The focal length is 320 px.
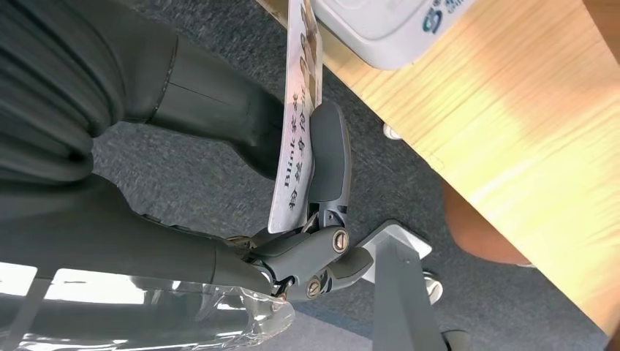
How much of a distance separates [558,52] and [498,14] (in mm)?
45

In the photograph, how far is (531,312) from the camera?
6.048 feet

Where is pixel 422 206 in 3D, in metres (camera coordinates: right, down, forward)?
(0.450, 0.108, 1.247)

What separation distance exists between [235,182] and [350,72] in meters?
0.965

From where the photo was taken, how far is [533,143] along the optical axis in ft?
0.683

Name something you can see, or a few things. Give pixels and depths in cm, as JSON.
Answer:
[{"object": "white card reader", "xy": [381, 17], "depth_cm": 13.4}]

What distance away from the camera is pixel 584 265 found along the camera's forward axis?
29.3 centimetres

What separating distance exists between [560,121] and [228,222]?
1113mm

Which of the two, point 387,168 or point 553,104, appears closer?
point 553,104

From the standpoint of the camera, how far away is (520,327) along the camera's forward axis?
1.932m

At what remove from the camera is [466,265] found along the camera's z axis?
150.5cm

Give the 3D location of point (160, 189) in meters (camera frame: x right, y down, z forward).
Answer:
(-0.512, 0.036, 1.078)

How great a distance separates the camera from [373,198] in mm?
1196

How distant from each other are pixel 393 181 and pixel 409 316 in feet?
1.513

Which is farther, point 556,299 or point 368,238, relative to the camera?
point 556,299

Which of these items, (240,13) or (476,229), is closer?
(476,229)

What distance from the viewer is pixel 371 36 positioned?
0.454ft

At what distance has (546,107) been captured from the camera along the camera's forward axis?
19.4 cm
